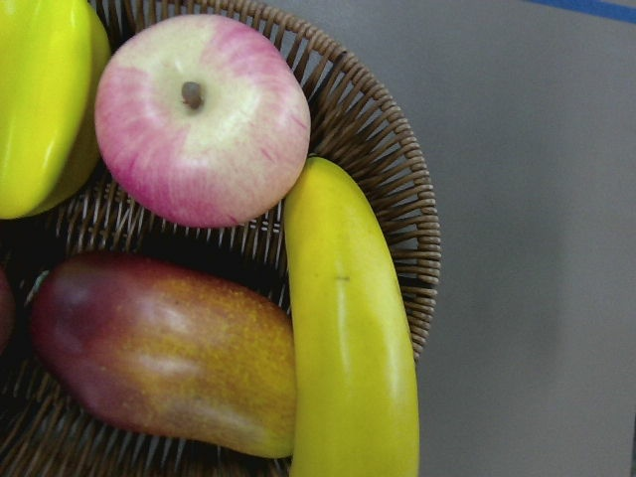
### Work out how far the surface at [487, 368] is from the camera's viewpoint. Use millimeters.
237mm.

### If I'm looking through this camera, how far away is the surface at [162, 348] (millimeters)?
The depth is 160mm.

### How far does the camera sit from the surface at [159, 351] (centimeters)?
Approximately 15.9cm.

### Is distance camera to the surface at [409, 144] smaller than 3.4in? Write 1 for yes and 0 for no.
0

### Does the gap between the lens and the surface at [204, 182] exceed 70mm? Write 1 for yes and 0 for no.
1

